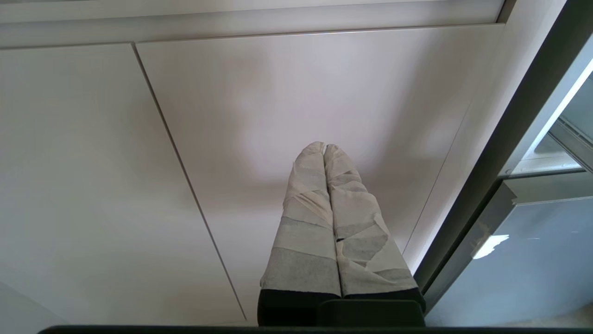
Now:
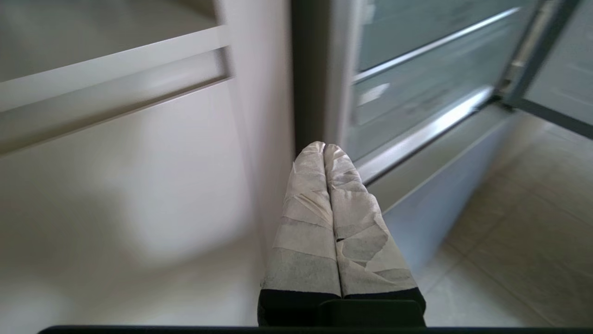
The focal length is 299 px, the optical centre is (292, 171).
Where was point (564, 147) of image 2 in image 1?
out of view
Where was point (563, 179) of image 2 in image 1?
out of view
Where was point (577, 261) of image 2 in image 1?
out of view
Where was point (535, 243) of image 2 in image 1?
out of view
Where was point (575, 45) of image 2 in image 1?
out of view
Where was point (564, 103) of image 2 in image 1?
out of view
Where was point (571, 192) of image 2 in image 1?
out of view
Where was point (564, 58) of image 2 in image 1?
out of view
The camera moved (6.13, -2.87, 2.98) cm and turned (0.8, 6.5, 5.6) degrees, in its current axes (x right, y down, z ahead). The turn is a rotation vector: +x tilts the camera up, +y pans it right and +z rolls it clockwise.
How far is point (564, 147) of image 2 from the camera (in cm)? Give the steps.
In image 1: out of view, so can't triangulate
Estimated depth ≈ 166.6 cm
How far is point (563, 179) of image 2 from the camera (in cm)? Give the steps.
In image 1: out of view, so can't triangulate
Estimated depth ≈ 151.0 cm
